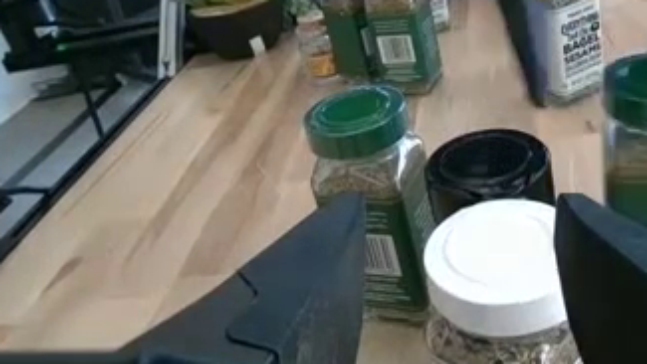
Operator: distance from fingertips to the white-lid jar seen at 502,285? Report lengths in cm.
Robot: about 6.5 centimeters
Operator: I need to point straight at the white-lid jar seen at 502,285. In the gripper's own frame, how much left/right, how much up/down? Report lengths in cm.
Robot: right 1.5 centimeters and down 4.5 centimeters
